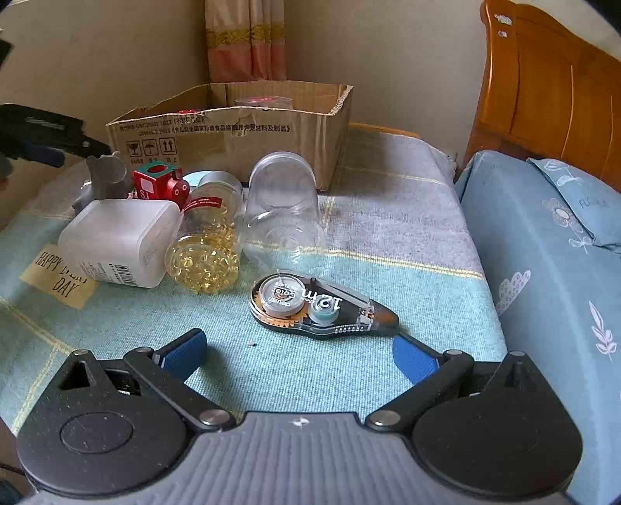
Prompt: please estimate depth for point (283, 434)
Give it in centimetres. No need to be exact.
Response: Approximately 5 cm.

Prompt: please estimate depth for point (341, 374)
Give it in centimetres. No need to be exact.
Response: Approximately 14 cm.

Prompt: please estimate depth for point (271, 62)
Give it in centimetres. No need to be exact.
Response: Approximately 73 cm.

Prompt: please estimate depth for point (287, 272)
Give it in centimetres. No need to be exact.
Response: Approximately 18 cm.

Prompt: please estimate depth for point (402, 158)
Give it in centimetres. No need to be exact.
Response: Approximately 35 cm.

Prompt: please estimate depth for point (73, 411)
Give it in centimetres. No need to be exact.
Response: Approximately 5 cm.

